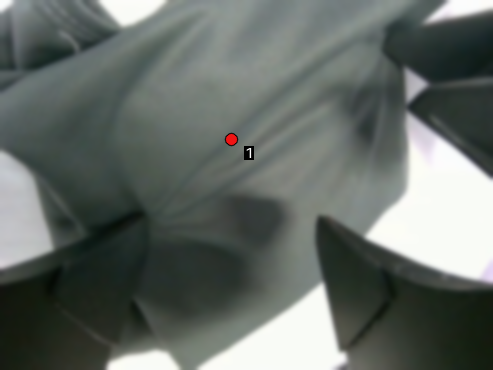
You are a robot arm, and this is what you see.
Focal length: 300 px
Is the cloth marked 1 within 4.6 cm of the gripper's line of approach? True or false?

True.

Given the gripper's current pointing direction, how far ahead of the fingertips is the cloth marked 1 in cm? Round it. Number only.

3

